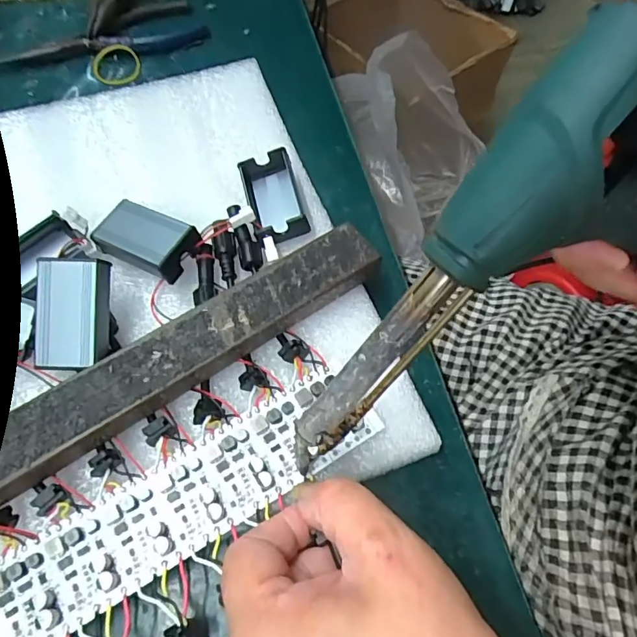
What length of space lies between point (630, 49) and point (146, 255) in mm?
204

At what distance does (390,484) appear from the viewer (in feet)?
0.760

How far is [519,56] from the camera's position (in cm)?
139.6

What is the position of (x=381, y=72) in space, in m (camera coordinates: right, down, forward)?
(0.088, -0.342, 0.692)

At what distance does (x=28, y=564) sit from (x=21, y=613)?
17 mm

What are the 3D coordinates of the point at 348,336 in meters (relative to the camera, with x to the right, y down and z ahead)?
(0.015, 0.009, 0.250)

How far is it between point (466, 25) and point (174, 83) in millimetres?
859

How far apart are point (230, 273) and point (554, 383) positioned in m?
0.222

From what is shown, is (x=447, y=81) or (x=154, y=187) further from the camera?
(x=447, y=81)

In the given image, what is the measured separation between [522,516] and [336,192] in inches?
8.51

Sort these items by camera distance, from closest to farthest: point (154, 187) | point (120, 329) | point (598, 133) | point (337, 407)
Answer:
point (598, 133)
point (337, 407)
point (120, 329)
point (154, 187)

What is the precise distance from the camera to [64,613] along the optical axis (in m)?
0.191

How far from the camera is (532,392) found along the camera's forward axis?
33.1 centimetres

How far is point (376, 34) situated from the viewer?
100.1 cm

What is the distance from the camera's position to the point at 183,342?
0.740 ft

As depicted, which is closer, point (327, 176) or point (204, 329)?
point (204, 329)

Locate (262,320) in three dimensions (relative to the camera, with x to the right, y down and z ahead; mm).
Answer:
(-26, 1, 233)

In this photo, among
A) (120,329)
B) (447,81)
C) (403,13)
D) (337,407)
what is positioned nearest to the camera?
(337,407)

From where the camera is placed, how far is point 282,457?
0.220 metres

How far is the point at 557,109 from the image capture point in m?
0.137

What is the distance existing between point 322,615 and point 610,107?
162mm

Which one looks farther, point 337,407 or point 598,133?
point 337,407

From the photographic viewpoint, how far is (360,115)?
0.749 metres
